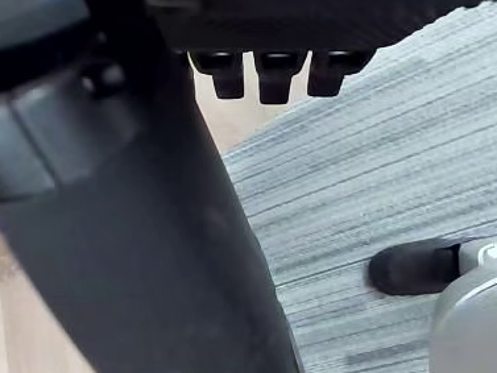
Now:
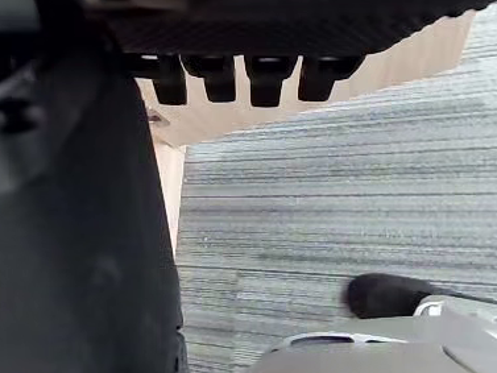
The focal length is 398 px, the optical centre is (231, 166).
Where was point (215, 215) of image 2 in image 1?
hidden
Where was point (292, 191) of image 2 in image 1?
[282, 199]
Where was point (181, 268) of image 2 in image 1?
hidden
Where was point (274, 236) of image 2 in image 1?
[281, 248]
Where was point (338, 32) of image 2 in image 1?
on the gripper
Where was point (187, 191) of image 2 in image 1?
hidden
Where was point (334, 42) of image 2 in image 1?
on the gripper
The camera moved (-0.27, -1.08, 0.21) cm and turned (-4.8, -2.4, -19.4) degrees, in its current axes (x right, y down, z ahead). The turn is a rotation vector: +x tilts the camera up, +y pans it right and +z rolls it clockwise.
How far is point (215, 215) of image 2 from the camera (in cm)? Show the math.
Match in image 1: hidden, so can't triangulate
Estimated depth ≈ 67.2 cm
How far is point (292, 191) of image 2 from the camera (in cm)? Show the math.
Match in image 1: (282, 199)
Lens distortion: small
With the camera's turn undone = (282, 199) rotated by (4.8, 2.4, 19.4) degrees = (290, 184)
Disparity in y = 184 - 191 = -7 px, too small to triangulate
Estimated depth ≈ 63.5 cm
